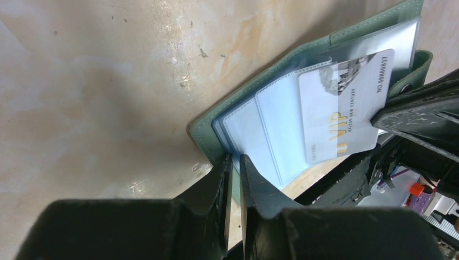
### Moving forward 5 centimeters along where it's aimed, does the hand stay short of the card located at (345, 88)?
A. No
B. Yes
A. No

### Tell me the sideways offset of the card located at (345, 88) relative to the end effector.
A. 6.9 centimeters to the left
B. 6.9 centimeters to the right
B. 6.9 centimeters to the right

